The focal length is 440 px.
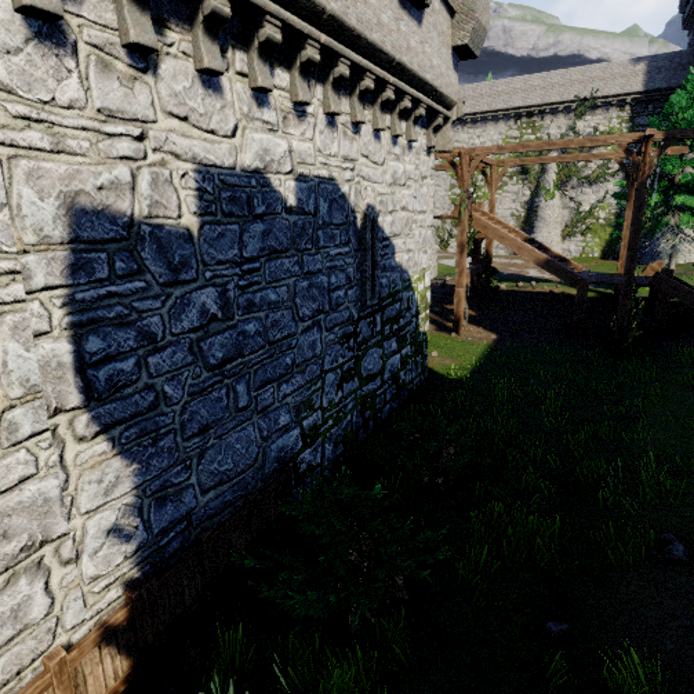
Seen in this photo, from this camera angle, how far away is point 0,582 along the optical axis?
408 centimetres

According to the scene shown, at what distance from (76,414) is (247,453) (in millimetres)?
3044

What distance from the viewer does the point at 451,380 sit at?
48.6 ft

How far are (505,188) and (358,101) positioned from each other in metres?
39.3

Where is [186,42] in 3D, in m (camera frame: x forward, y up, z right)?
(4.96, 3.63, -1.91)

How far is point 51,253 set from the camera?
402 cm

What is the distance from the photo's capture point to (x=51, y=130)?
3847 millimetres

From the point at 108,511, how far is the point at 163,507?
82 centimetres

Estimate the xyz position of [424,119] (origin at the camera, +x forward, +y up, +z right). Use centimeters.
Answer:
(1187, 627, 209)

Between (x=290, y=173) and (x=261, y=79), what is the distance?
148cm

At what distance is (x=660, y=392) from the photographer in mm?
12491

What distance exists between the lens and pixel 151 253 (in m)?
4.98

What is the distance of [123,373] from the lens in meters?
4.91

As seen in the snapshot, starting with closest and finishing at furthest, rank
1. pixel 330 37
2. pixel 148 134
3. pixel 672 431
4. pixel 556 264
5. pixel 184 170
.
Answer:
pixel 148 134 → pixel 184 170 → pixel 330 37 → pixel 672 431 → pixel 556 264

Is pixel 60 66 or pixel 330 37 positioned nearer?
pixel 60 66

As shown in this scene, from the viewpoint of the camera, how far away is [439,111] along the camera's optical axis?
11.7 metres

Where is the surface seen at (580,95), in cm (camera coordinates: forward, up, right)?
(3778, 2170, 1996)

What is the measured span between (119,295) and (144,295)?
1.03 ft

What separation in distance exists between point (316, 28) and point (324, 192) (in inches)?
99.9

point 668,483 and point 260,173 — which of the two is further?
point 668,483

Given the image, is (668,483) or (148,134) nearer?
(148,134)

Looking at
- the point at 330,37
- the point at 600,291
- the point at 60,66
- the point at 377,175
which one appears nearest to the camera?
the point at 60,66

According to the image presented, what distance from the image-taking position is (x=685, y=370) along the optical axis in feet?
46.5
